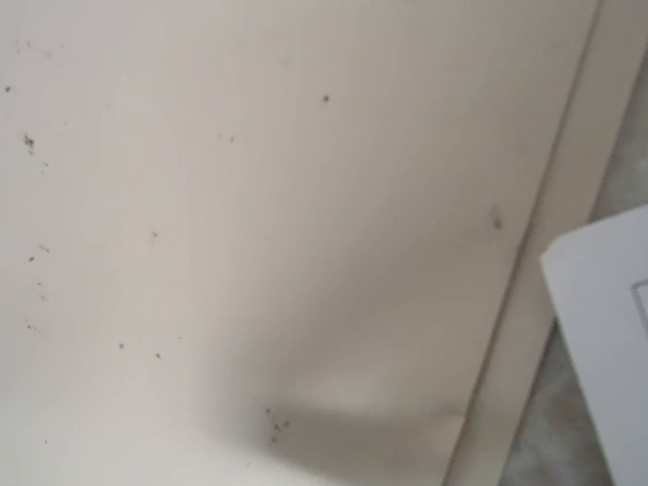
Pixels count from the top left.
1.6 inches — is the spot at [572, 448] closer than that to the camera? No.
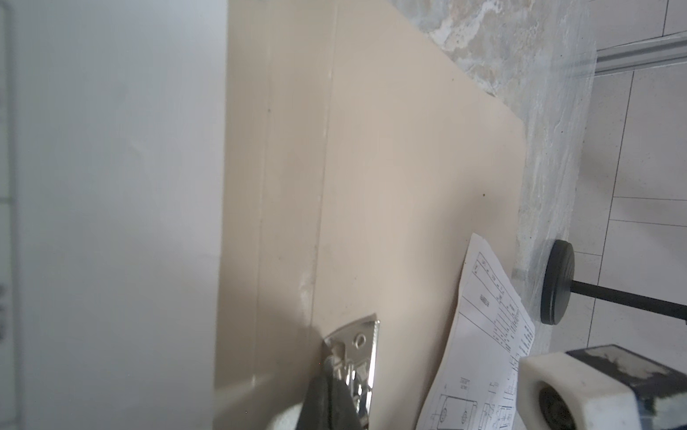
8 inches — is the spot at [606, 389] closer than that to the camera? Yes.
